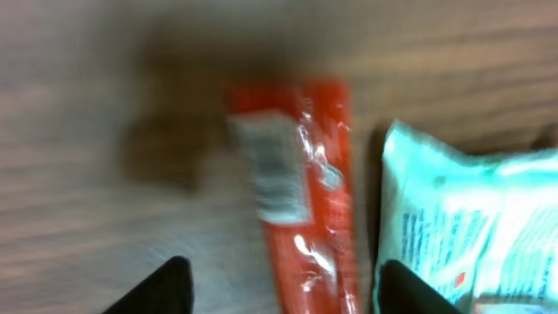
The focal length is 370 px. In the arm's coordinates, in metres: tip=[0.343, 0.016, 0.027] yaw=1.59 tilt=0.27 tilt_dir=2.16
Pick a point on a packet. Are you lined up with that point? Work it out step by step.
Packet: at (497, 219)
Going straight down, the gripper lands at: (269, 224)
Gap right in the picture ≈ 0.066 m
Gap up in the picture ≈ 0.006 m
Picture right, in the arm's axes = (cos(yaw), sin(yaw)) = (cos(1.59), sin(1.59)) = (-0.019, 1.000)
Picture up, in the arm's axes = (-sin(yaw), cos(yaw)) = (-1.000, -0.019)
Move = gap right × picture right + gap up × picture up = 0.066 × (-0.019, 1.000) + 0.006 × (-1.000, -0.019) = (-0.007, 0.066) m
New position = tip + move = (0.343, 0.016) + (-0.007, 0.066) = (0.336, 0.082) m
Distance to move = √((-0.007)² + 0.066²) = 0.066 m
Lined up (within 0.02 m)? 0.066 ≥ 0.02, so no
